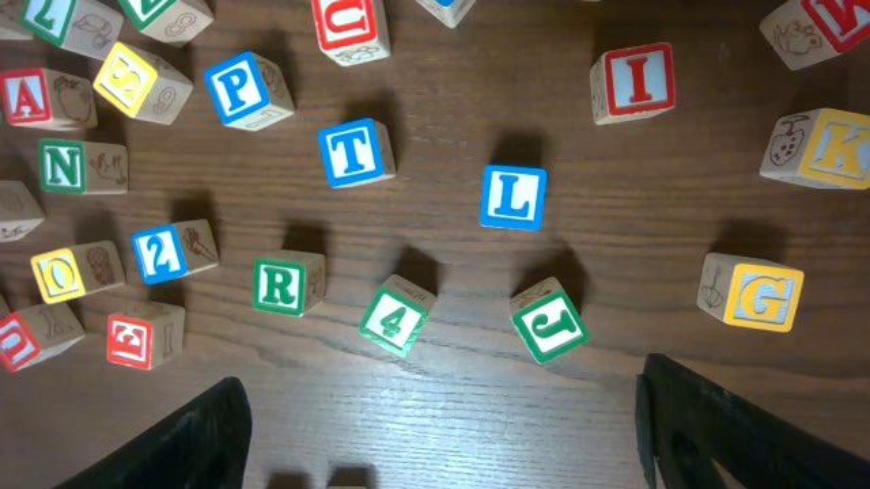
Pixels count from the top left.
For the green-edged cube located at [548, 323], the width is 3 centimetres.
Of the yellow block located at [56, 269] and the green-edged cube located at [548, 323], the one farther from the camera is the yellow block.
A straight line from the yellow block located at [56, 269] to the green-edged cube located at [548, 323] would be 29 centimetres long.
